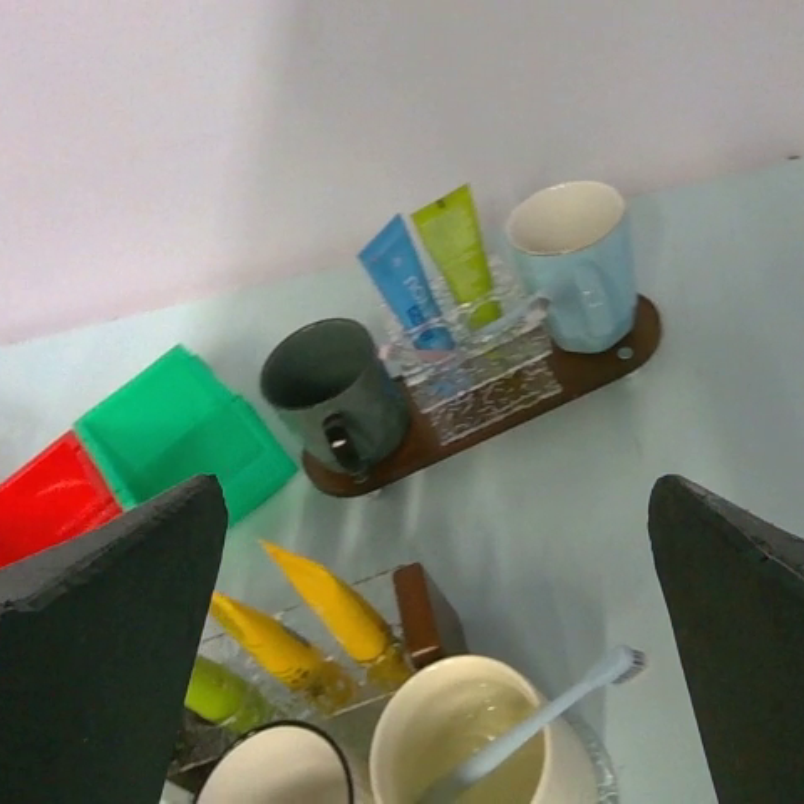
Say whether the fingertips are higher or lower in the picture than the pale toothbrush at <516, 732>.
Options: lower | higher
higher
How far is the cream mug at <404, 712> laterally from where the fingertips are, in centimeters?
Left 1.6 centimeters.
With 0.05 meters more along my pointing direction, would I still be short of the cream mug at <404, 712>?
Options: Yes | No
No
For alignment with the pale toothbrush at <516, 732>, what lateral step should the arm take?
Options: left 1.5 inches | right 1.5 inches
right 1.5 inches
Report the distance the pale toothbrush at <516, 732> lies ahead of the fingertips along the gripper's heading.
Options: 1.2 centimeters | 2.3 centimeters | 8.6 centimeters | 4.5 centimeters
1.2 centimeters
